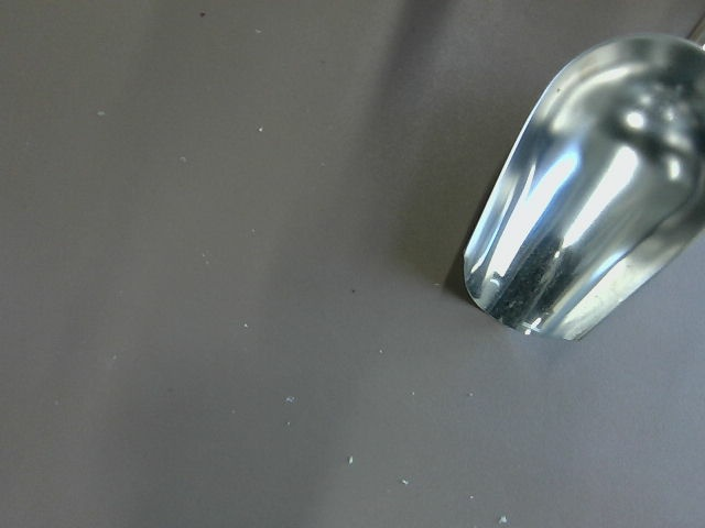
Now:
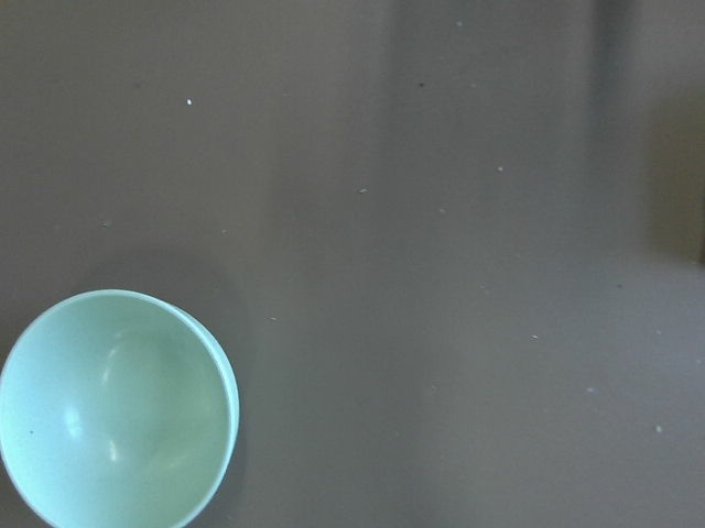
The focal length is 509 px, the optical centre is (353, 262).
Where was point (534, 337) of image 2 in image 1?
[247, 325]
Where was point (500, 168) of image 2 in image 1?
[262, 129]
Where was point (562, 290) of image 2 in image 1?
[291, 281]
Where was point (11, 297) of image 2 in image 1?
out of view
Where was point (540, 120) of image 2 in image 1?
[318, 89]
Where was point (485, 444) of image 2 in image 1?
[156, 437]
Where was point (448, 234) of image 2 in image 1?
[184, 187]
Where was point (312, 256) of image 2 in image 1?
[21, 172]
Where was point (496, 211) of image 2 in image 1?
[244, 175]
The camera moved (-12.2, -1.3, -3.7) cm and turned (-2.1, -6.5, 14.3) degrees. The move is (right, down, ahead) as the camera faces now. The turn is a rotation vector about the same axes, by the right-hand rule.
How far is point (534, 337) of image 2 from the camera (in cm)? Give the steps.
In image 1: (247, 325)
Lens distortion: small
Corrected for the turn = (247, 325) rotated by (2.1, 6.5, -14.3) degrees = (322, 322)
Shift in x = 322 - 534 = -212 px
Pixels from centre = 322 - 353 = -31 px
Depth = (focal length · move right - pixels from centre · move ahead) / shift = (509 · (-12.2) - (-31) · (-3.7)) / (-212) = (-6209.8 - 114.7) / (-212) = -6324.5 / (-212) = 29.8 cm
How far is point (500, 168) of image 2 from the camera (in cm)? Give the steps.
In image 1: (262, 129)
Lens distortion: small
Corrected for the turn = (262, 129) rotated by (2.1, 6.5, -14.3) degrees = (288, 131)
Shift in x = 288 - 500 = -212 px
Pixels from centre = 288 - 353 = -65 px
Depth = (focal length · move right - pixels from centre · move ahead) / shift = (509 · (-12.2) - (-65) · (-3.7)) / (-212) = (-6209.8 - 240.5) / (-212) = -6450.3 / (-212) = 30.4 cm
